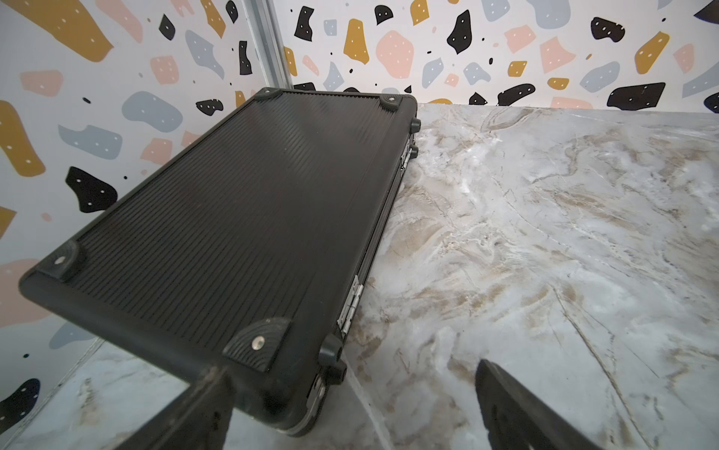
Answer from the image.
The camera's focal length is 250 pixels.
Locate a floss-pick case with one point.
not in the image

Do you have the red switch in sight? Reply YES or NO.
NO

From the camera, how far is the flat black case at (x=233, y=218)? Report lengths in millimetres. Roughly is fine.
about 180 millimeters

